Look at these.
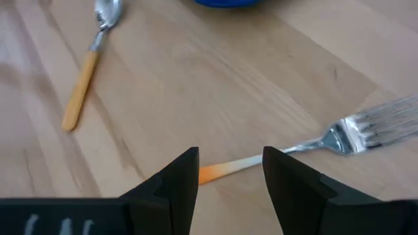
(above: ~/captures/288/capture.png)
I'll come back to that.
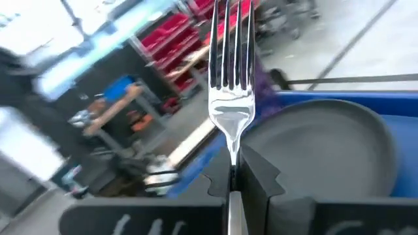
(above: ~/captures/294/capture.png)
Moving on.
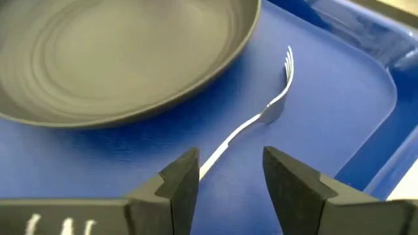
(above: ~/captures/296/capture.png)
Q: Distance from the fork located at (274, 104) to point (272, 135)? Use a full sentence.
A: Going straight from point (272, 135) to the fork located at (274, 104) covers 2.3 centimeters.
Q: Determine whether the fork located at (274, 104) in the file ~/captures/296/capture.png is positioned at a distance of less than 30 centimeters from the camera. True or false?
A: True
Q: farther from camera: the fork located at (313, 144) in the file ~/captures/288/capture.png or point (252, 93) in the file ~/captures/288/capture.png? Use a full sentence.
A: For the fork located at (313, 144) in the file ~/captures/288/capture.png versus point (252, 93) in the file ~/captures/288/capture.png, the deeper object is point (252, 93) in the file ~/captures/288/capture.png.
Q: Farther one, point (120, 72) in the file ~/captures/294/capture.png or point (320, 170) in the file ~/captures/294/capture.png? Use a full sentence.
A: Of point (120, 72) in the file ~/captures/294/capture.png and point (320, 170) in the file ~/captures/294/capture.png, the one with the larger depth is point (120, 72) in the file ~/captures/294/capture.png.
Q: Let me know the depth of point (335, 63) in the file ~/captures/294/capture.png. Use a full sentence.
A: The camera is separated from point (335, 63) in the file ~/captures/294/capture.png by 218.1 centimeters.
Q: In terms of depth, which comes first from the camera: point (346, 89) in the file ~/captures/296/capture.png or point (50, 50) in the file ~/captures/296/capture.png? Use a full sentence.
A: Of point (346, 89) in the file ~/captures/296/capture.png and point (50, 50) in the file ~/captures/296/capture.png, the shallower in depth is point (346, 89) in the file ~/captures/296/capture.png.
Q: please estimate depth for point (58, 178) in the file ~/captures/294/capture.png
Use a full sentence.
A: The distance between the lens and point (58, 178) in the file ~/captures/294/capture.png is 210.0 centimeters.
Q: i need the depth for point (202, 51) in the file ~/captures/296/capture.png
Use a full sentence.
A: Along the camera's viewing axis, point (202, 51) in the file ~/captures/296/capture.png is 19.2 centimeters out.
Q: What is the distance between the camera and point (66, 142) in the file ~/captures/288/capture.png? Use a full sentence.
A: The range from the camera to point (66, 142) in the file ~/captures/288/capture.png is 23.9 centimeters.
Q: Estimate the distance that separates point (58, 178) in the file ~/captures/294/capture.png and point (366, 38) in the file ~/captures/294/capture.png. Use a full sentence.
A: The 3D distance between point (58, 178) in the file ~/captures/294/capture.png and point (366, 38) in the file ~/captures/294/capture.png comes to 343.5 centimeters.
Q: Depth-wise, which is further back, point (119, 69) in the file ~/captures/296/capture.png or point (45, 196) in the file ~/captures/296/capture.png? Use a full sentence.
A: From the camera's viewpoint, the farther of point (119, 69) in the file ~/captures/296/capture.png and point (45, 196) in the file ~/captures/296/capture.png is point (119, 69) in the file ~/captures/296/capture.png.
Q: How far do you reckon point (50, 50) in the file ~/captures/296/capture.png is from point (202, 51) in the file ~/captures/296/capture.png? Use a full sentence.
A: The direct distance between point (50, 50) in the file ~/captures/296/capture.png and point (202, 51) in the file ~/captures/296/capture.png works out to 14.8 centimeters.
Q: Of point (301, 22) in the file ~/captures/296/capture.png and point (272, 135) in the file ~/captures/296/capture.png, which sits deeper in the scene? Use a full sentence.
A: Comparing point (301, 22) in the file ~/captures/296/capture.png with point (272, 135) in the file ~/captures/296/capture.png, the object at greater depth is point (301, 22) in the file ~/captures/296/capture.png.
